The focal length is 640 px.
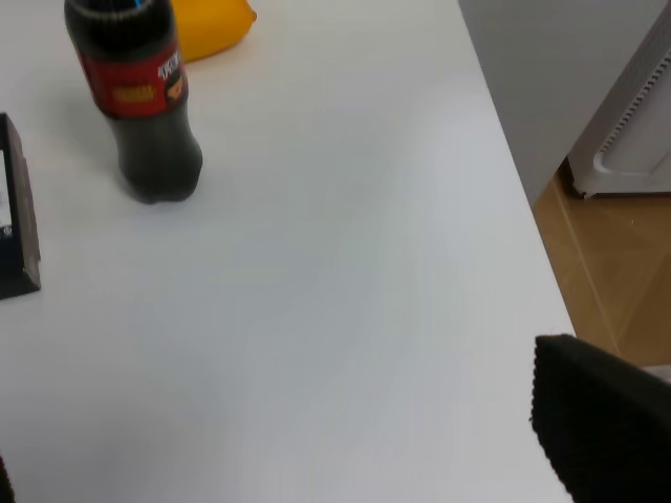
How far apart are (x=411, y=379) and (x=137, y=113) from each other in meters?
0.23

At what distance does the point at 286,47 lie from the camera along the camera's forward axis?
545mm

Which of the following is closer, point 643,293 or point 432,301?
point 432,301

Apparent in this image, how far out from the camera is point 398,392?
39.0 cm

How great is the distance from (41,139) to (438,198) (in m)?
0.30

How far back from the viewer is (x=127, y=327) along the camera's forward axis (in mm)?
402

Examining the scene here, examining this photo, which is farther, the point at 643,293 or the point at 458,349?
the point at 643,293

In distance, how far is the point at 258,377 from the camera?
390 millimetres

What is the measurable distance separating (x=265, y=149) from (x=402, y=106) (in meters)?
0.12

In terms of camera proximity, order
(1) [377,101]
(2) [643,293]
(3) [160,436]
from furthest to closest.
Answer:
(2) [643,293] > (1) [377,101] > (3) [160,436]

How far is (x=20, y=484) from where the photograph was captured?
0.35m

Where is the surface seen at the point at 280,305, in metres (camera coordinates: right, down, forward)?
(-0.037, 0.035, 0.416)

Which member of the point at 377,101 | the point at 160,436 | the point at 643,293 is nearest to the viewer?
the point at 160,436

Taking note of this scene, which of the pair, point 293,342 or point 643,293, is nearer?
point 293,342

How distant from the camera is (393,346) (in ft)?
1.33

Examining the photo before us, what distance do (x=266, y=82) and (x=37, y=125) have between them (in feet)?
0.58

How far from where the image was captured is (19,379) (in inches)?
14.93

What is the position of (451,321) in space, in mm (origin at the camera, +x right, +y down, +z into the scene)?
(74, 45, 418)

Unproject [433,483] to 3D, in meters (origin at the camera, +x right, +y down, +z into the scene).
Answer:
(0.054, 0.131, 0.363)

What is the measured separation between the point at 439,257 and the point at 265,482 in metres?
0.19

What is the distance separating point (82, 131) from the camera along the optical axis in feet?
1.58

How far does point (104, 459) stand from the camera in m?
0.36

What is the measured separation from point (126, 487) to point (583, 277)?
1.23 meters
